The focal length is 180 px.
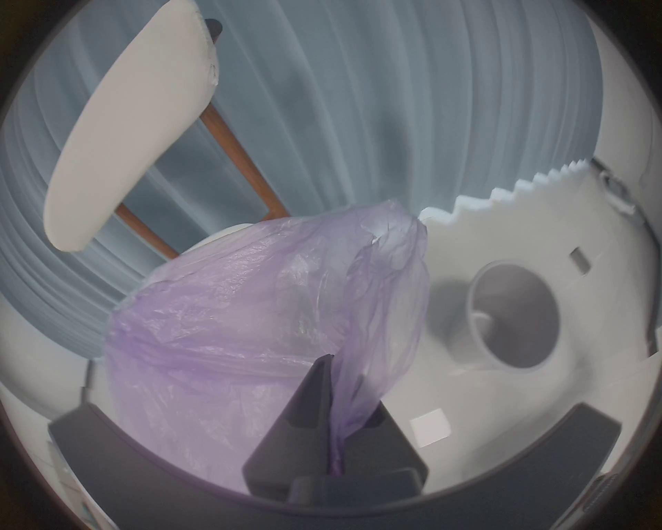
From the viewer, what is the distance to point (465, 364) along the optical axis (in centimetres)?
35.8

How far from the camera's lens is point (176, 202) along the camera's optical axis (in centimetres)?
36.9

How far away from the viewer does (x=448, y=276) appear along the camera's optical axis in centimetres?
54.7

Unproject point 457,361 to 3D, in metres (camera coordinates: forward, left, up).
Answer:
(0.396, -0.355, -0.268)

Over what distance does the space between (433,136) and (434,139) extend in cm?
1.4

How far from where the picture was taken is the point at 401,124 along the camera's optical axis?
1.153 feet

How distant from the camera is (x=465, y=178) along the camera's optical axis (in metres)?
0.593

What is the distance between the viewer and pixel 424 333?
48.4cm

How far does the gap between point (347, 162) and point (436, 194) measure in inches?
16.98

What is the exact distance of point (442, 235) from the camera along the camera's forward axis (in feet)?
2.090

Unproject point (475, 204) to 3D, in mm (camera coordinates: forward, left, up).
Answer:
(652, -663, 279)

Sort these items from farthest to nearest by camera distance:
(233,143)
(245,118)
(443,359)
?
(443,359) > (245,118) > (233,143)

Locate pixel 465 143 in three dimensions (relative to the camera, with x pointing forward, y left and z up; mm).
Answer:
(402, -420, 381)

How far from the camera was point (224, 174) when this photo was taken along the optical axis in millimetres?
404

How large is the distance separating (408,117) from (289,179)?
0.336 meters

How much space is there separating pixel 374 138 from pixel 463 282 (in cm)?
53.6

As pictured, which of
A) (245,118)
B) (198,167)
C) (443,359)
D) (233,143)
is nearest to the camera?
(233,143)

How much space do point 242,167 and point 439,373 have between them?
0.667 meters

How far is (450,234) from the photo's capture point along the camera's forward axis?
629 millimetres

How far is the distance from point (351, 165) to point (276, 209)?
231 mm

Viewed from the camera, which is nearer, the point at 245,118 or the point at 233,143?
the point at 233,143

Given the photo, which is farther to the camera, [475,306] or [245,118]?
[475,306]

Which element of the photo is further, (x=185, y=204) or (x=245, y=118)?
(x=185, y=204)
